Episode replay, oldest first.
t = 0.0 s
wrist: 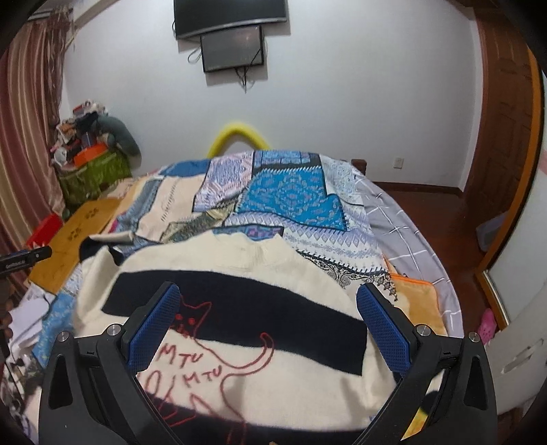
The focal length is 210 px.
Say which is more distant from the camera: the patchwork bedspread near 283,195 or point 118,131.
point 118,131
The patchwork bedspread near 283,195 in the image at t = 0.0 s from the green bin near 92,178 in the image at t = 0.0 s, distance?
around 145.0 cm
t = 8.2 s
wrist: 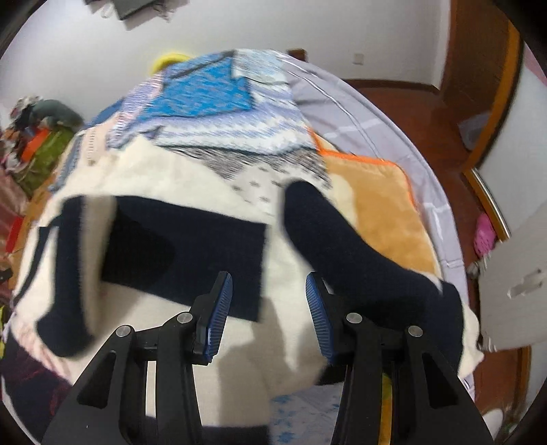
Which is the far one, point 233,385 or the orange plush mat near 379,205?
the orange plush mat near 379,205
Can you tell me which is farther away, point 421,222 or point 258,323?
point 421,222
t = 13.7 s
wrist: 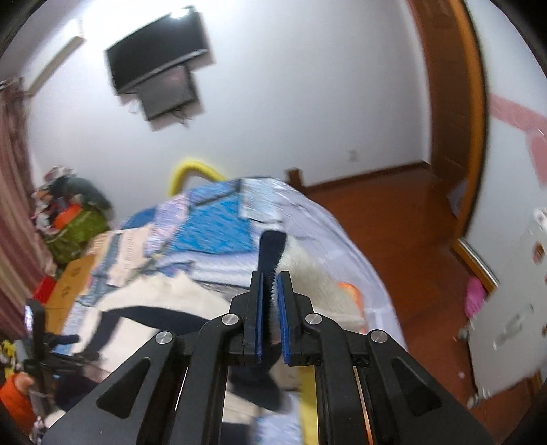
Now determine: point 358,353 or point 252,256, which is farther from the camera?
point 252,256
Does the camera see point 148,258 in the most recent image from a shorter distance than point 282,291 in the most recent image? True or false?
false
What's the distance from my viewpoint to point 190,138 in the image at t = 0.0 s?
around 140.6 cm
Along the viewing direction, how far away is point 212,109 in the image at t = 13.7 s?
around 125.8 cm
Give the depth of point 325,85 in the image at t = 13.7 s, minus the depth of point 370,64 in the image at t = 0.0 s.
24.8 cm
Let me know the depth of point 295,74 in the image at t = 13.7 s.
around 117.2 cm
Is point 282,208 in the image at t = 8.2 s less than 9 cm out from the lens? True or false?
false
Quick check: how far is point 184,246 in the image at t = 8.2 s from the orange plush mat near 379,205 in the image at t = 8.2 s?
around 20.3 cm
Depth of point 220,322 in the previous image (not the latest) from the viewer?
around 8.5 cm
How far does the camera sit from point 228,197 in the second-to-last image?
around 20.3 cm
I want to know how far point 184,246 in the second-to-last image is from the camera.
around 17.2 cm
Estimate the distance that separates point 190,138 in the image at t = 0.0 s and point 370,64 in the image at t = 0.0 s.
around 141.4 cm
